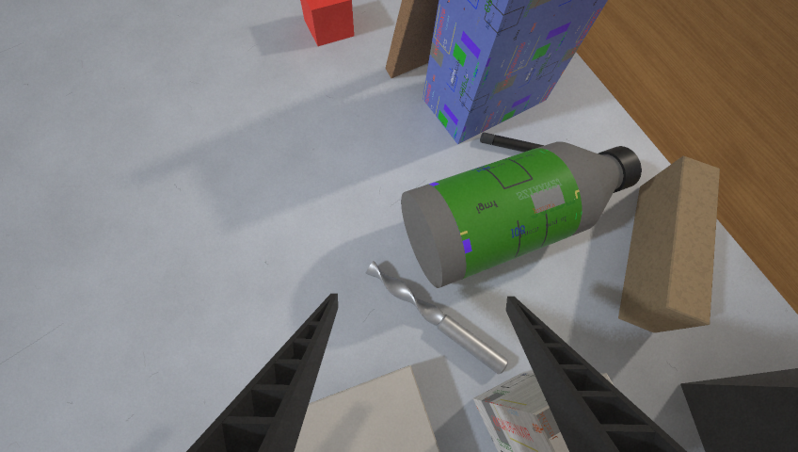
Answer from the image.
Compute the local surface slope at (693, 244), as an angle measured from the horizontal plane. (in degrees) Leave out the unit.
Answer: 0
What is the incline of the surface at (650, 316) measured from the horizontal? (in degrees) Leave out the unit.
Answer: 90
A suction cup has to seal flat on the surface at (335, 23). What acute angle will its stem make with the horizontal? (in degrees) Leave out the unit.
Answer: 0
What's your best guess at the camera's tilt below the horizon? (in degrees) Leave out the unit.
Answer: 68
